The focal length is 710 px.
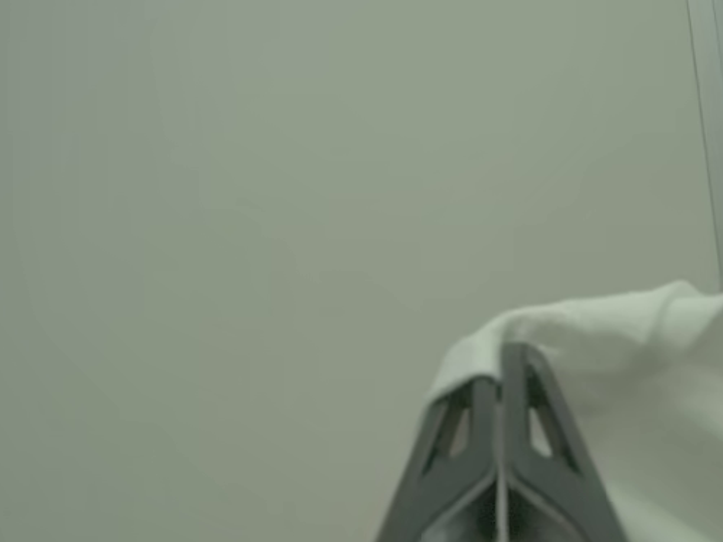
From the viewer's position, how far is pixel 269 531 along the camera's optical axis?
35.1 centimetres

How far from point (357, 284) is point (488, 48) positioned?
0.153 metres

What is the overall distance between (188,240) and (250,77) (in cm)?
9.1

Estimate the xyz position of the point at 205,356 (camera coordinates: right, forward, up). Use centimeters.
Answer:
(-7.4, 36.6, -4.2)

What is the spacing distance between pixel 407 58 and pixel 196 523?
262 mm

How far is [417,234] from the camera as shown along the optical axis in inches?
15.00

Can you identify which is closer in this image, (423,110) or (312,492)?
(312,492)

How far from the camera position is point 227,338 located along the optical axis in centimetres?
36.8

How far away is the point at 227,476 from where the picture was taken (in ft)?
1.167

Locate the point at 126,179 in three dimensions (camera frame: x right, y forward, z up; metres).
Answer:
(-0.112, 0.380, 0.044)

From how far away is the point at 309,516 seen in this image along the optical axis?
1.159 feet

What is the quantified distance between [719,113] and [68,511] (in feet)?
1.324

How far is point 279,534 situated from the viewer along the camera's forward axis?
35.1cm

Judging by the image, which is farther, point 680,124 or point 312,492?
point 680,124

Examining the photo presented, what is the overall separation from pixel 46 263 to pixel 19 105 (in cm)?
7.9

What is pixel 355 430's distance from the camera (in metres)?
0.362

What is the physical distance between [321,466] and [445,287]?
0.111 metres

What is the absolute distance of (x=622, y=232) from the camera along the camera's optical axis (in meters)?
0.386

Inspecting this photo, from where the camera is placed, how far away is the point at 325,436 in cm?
36.1

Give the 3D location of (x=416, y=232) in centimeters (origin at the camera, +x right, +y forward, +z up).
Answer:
(3.0, 38.1, 2.0)
